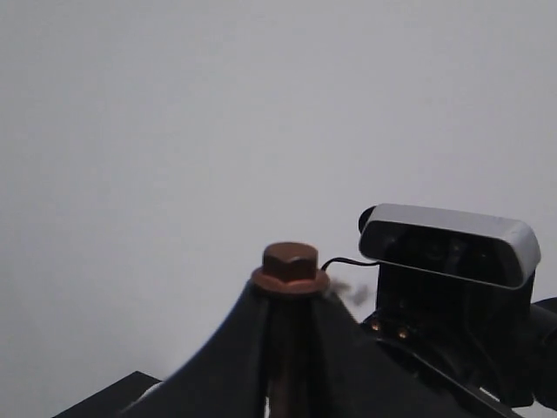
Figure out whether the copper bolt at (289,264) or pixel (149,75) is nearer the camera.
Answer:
The copper bolt at (289,264).
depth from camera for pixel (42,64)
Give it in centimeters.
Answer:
75.1 centimeters.
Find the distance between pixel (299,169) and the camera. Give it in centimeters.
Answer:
62.4 centimeters.
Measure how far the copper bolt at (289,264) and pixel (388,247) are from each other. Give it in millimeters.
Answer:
117 millimeters.
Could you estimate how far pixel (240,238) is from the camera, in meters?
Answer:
0.679 meters.
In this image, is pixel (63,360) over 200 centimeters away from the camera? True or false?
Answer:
False.
